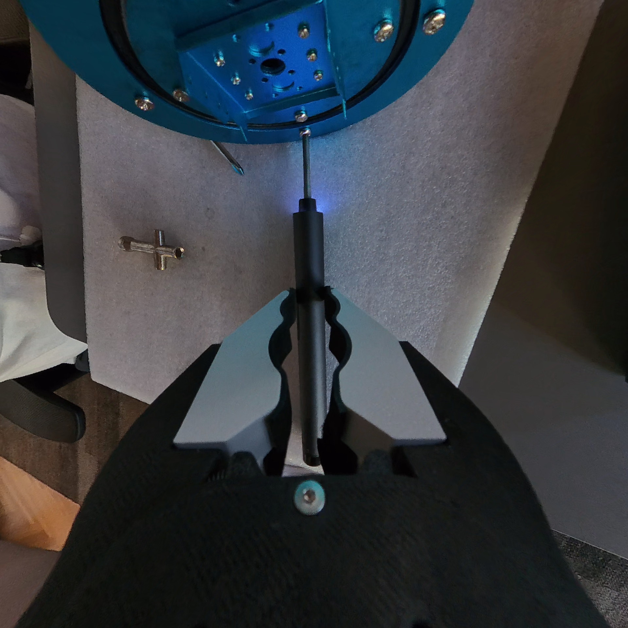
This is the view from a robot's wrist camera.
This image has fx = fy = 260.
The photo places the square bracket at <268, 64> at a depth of 8.7 centimeters.
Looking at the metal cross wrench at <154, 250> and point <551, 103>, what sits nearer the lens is point <551, 103>.
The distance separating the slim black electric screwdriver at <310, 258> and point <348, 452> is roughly 11.6 centimeters.
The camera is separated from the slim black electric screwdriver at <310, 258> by 13.8 centimeters.
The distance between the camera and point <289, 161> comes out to 14.7 centimeters.
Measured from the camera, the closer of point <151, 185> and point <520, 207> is point <520, 207>.
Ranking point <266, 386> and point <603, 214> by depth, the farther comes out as point <603, 214>.
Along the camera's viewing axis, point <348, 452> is 15.8 centimeters out.
